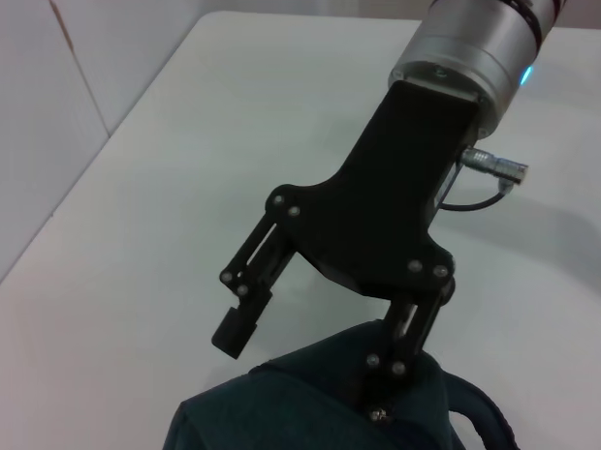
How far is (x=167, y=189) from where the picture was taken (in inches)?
21.75

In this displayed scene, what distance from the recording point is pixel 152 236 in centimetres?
51.3

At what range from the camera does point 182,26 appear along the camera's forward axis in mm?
718

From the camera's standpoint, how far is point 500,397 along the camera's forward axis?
0.387 metres

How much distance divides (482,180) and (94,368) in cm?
35.2

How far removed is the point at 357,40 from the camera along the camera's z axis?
0.697m

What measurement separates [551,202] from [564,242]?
0.142 ft

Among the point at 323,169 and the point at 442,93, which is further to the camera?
the point at 323,169

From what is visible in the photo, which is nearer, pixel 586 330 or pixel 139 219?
pixel 586 330

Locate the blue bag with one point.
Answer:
[303, 422]

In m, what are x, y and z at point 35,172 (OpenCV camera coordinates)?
(-0.228, -0.045, 0.513)

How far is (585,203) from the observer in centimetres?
49.2

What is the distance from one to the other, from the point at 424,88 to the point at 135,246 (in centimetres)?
32.6

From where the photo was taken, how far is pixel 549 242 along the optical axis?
0.468 metres

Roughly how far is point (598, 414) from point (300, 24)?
0.544 m

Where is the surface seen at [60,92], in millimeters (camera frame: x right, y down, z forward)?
(-213, -118, 529)

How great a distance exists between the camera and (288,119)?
607mm
